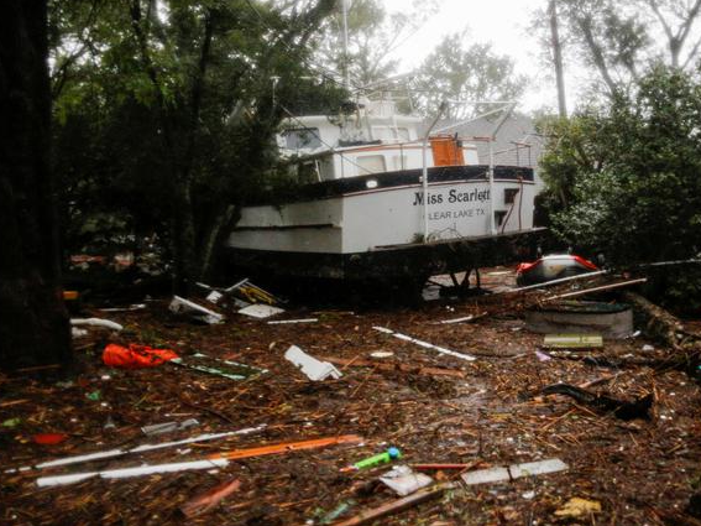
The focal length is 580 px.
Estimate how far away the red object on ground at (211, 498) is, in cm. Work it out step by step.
Edges: (182, 514), (241, 484)
Actual size ≈ 31.1 cm
Size in pixels = √((241 − 182)² + (514 − 484)²) = 66 px
Distance from the camera = focal length × actual size / size in pixels = 580 × 31.1 / 66 = 273.3 cm
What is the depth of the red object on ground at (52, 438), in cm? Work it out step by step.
Edges: (33, 438), (66, 438)
Actual size ≈ 19.6 cm
Size in pixels = 66 − 33 = 33 px
Distance from the camera = focal length × actual size / size in pixels = 580 × 19.6 / 33 = 344.5 cm
